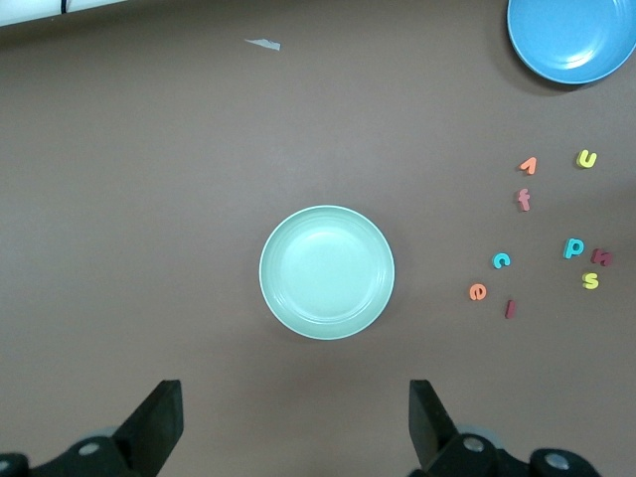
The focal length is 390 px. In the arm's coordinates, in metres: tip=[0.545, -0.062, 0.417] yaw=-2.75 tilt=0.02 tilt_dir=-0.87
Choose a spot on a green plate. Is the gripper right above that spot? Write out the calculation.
Green plate: pixel (328, 268)
Spot straight below the gripper: (316, 265)
Error right in the image ≈ 0.018 m
Error up in the image ≈ -0.005 m
Image right, in the arm's axes = (cos(yaw), sin(yaw)) = (cos(-2.75), sin(-2.75)) = (-0.924, -0.382)
Image up, in the arm's axes = (-sin(yaw), cos(yaw)) = (0.382, -0.924)
Move = error right × image right + error up × image up = 0.018 × (-0.924, -0.382) + (-0.005) × (0.382, -0.924) = (-0.019, -0.002) m
Target = tip + move = (0.545, -0.062) + (-0.019, -0.002) = (0.526, -0.064) m
Distance to move = √((-0.019)² + (-0.002)²) = 0.019 m
Lined up (within 0.02 m)? 0.019 < 0.02, so yes
